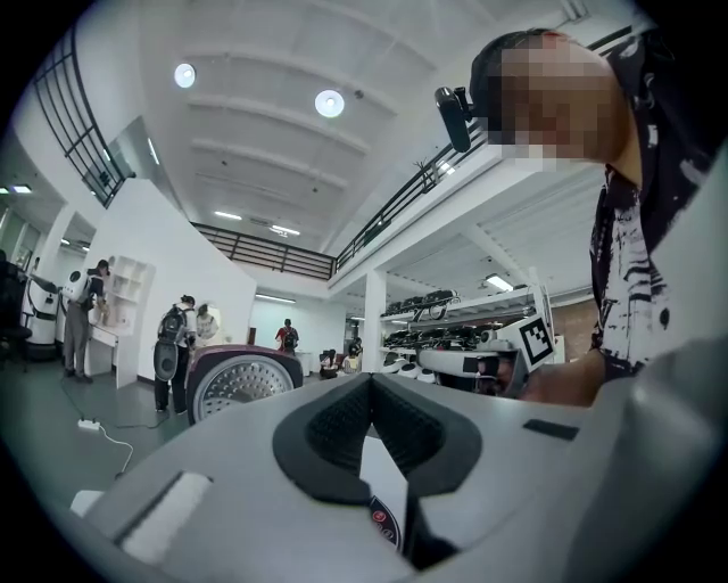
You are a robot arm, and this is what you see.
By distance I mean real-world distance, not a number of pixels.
How far is pixel (231, 387) located from pixel (457, 182)? A rough figure will do. Tell me briefly. I get 7 feet.
What's the camera depth reading for pixel (231, 387)? A rough figure will do. Tell me briefly. It's about 1 foot away.
Would pixel (336, 142) be more than 30 feet from the camera in this shot? No
Let me check the distance from pixel (374, 329) to pixel (312, 245). A rough figure will do. Tell me briefly. It comes to 24 feet.
Pixel (336, 142) to pixel (518, 216), how far? A rough figure will do. Tell me briefly. Around 17 feet, point to point.
Depth reading at pixel (234, 161)? A rough figure will do. Tell me briefly. The camera is 13 feet from pixel (234, 161).
Depth estimate for pixel (374, 329), please. A rough figure will do. Tell me briefly. About 8 feet.
